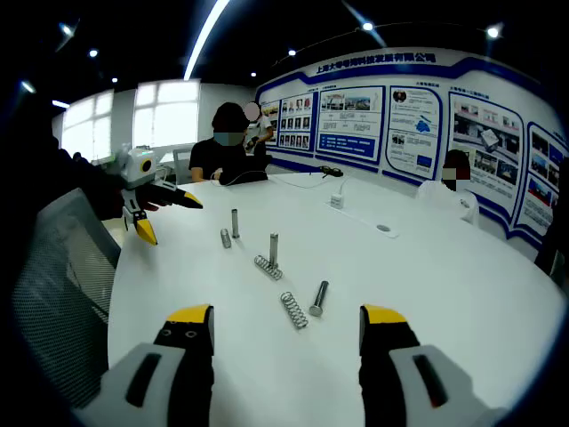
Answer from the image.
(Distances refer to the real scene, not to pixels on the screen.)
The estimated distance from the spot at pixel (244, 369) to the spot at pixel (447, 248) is 528 millimetres.
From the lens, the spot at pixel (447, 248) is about 362 millimetres away.
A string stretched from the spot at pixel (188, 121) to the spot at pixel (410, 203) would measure 4650 millimetres.
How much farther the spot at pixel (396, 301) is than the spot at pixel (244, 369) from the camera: 88 millimetres.
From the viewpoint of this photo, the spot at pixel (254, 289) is 239 millimetres away.
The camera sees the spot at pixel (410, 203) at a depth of 734 millimetres.
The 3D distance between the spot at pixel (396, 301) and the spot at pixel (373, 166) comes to 2285 millimetres.
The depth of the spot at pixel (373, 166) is 2146 millimetres.
